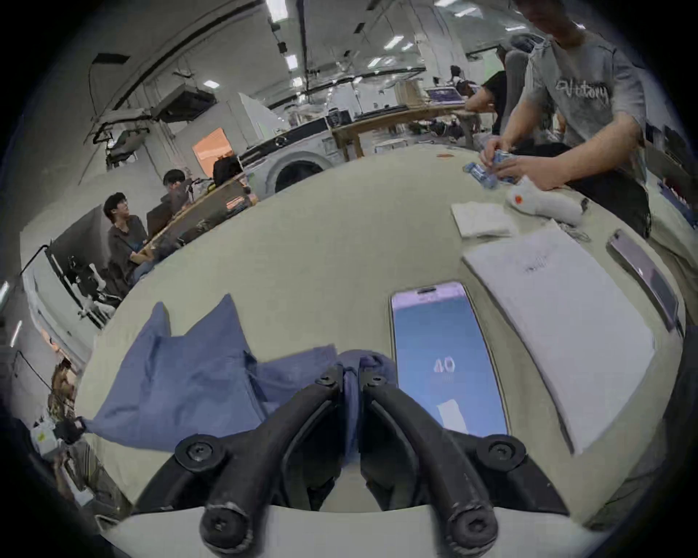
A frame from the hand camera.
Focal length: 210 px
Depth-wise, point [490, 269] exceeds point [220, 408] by 3.2 cm.
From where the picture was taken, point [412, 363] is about 13.6 cm away.
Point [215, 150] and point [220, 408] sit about 681.5 cm from each other.
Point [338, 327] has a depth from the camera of 19.1 cm.
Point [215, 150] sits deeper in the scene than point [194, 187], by 331.3 cm.
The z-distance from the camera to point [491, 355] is 11.8 cm.
